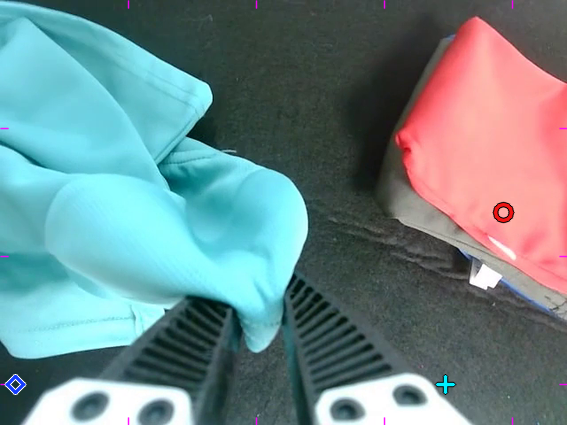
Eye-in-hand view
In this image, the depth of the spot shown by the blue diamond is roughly 0.237 m.
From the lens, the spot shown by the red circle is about 0.235 m away.
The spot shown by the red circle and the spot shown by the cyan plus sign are 0.131 m apart.
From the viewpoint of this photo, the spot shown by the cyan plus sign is 0.283 m away.
